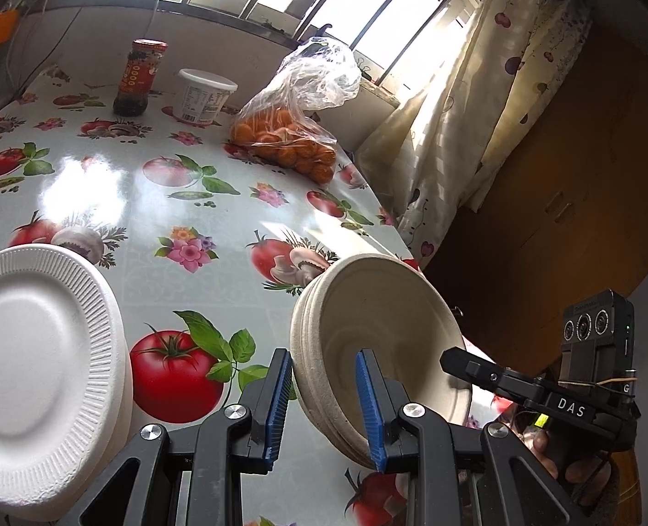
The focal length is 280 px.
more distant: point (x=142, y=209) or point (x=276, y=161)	point (x=276, y=161)
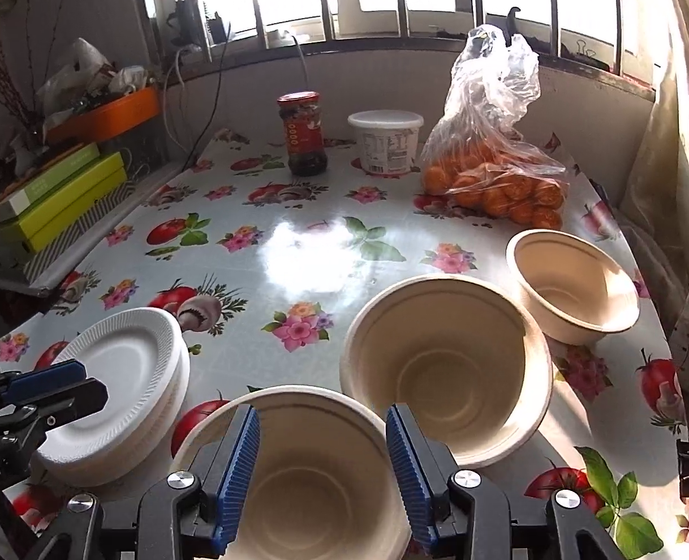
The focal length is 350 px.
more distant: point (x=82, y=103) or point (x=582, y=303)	point (x=82, y=103)
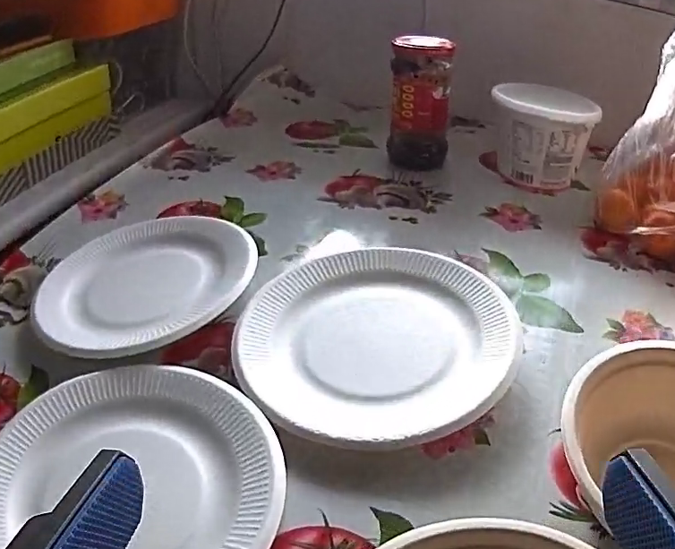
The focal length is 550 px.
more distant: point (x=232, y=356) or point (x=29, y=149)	point (x=29, y=149)
